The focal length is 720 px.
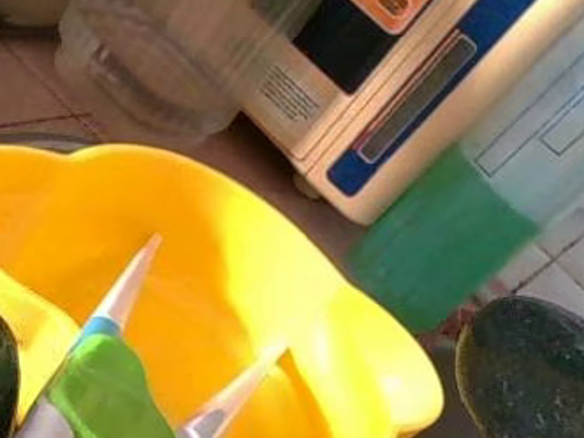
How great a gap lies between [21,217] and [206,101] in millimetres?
173

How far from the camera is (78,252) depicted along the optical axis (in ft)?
0.62

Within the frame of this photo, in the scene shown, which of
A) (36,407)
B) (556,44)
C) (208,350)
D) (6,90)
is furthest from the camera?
(556,44)

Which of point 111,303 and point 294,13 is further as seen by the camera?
point 294,13

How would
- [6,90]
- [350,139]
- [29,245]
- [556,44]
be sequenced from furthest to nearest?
[350,139]
[556,44]
[6,90]
[29,245]

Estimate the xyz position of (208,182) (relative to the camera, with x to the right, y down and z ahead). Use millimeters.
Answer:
(-26, -11, 214)

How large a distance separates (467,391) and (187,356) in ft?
0.40

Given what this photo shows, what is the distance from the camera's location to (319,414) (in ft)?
0.66

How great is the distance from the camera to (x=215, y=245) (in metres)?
0.22

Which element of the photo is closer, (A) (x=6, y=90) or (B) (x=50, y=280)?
(B) (x=50, y=280)

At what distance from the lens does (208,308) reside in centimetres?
22.1

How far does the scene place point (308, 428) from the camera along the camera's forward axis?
0.660 feet

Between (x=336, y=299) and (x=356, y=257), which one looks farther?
(x=356, y=257)

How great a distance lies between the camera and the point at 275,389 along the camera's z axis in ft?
0.69

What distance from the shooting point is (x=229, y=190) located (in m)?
0.22

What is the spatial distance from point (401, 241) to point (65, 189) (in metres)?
0.20

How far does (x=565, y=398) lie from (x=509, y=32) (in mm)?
267

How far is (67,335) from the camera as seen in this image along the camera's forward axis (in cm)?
12.3

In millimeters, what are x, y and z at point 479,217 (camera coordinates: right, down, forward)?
(84, 0, 333)

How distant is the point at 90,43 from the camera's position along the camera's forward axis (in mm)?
312

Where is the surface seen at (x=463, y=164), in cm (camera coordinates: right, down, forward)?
(7.7, -2.4, 33.7)

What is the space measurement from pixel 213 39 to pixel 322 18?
0.06 metres

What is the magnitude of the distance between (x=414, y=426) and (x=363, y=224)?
178mm
